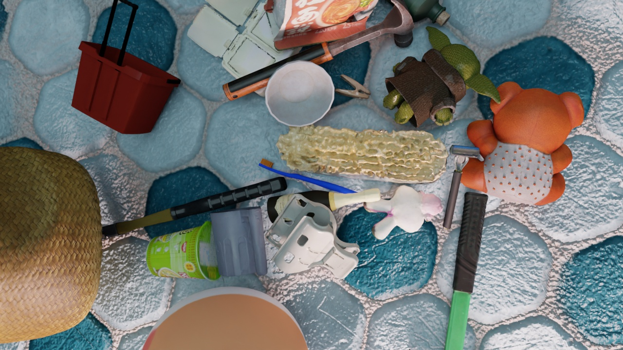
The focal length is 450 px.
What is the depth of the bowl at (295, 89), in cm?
69.0
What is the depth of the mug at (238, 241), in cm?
72.4
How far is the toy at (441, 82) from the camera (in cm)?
69.4
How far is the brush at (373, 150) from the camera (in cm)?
72.2
